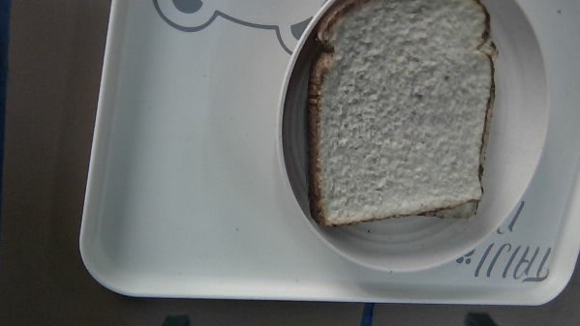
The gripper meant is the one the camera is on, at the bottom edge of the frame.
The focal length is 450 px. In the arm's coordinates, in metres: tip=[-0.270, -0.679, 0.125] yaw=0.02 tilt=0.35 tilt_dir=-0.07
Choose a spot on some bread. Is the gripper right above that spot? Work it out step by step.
Bread: pixel (400, 95)
Spot straight below the gripper: (240, 231)
Offset right in the picture ≈ 0.087 m
Offset up in the picture ≈ 0.081 m
Picture right, in the arm's axes = (cos(yaw), sin(yaw)) = (cos(0.02), sin(0.02)) = (1.000, 0.020)
Picture up, in the arm's axes = (-sin(yaw), cos(yaw)) = (-0.020, 1.000)
Move = offset right · picture right + offset up · picture up = 0.087 · (1.000, 0.020) + 0.081 · (-0.020, 1.000) = (0.085, 0.083) m
Target = tip + move = (-0.270, -0.679) + (0.085, 0.083) = (-0.185, -0.596) m
Length of the move = √(0.085² + 0.083²) = 0.119 m
Lined up (within 0.02 m)? 0.119 ≥ 0.02, so no
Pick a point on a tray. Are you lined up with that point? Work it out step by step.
Tray: pixel (192, 216)
Spot straight below the gripper: (240, 231)
Offset right in the picture ≈ -0.029 m
Offset up in the picture ≈ 0.013 m
Picture right, in the arm's axes = (cos(yaw), sin(yaw)) = (cos(0.02), sin(0.02)) = (1.000, 0.020)
Picture up, in the arm's axes = (-sin(yaw), cos(yaw)) = (-0.020, 1.000)
Move = offset right · picture right + offset up · picture up = -0.029 · (1.000, 0.020) + 0.013 · (-0.020, 1.000) = (-0.029, 0.012) m
Target = tip + move = (-0.270, -0.679) + (-0.029, 0.012) = (-0.299, -0.667) m
Length of the move = √((-0.029)² + 0.012²) = 0.031 m
Lined up (within 0.02 m)? 0.031 ≥ 0.02, so no
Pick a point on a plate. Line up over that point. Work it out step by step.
Plate: pixel (412, 244)
Spot straight below the gripper: (240, 231)
Offset right in the picture ≈ 0.116 m
Offset up in the picture ≈ -0.019 m
Picture right, in the arm's axes = (cos(yaw), sin(yaw)) = (cos(0.02), sin(0.02)) = (1.000, 0.020)
Picture up, in the arm's axes = (-sin(yaw), cos(yaw)) = (-0.020, 1.000)
Move = offset right · picture right + offset up · picture up = 0.116 · (1.000, 0.020) + (-0.019) · (-0.020, 1.000) = (0.116, -0.017) m
Target = tip + move = (-0.270, -0.679) + (0.116, -0.017) = (-0.154, -0.696) m
Length of the move = √(0.116² + (-0.017)²) = 0.117 m
Lined up before moving (within 0.02 m)? 0.117 ≥ 0.02, so no
